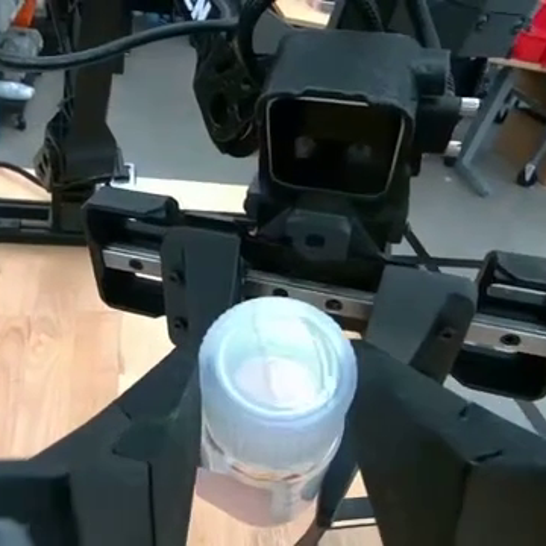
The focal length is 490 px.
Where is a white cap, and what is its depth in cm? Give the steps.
Location: (278, 366)
Opposite edges: (277, 298), (277, 469)
Span in pixels = 469 - 298 = 171 px
Actual span ≈ 3.6 cm
Depth = focal length * actual span / span in pixels = 490 * 3.6 / 171 = 10.3 cm
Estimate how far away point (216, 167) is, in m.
2.611
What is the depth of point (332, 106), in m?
0.151
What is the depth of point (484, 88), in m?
2.941
